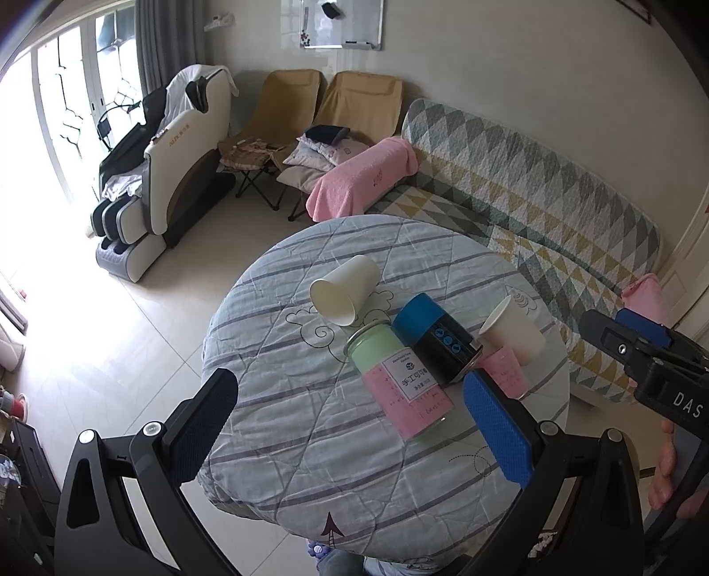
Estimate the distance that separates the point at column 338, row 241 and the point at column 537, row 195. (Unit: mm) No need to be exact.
1105 millimeters
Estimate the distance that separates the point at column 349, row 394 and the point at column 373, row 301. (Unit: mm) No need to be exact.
146 millimeters
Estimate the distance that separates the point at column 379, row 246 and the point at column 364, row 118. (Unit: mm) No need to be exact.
1263 millimeters
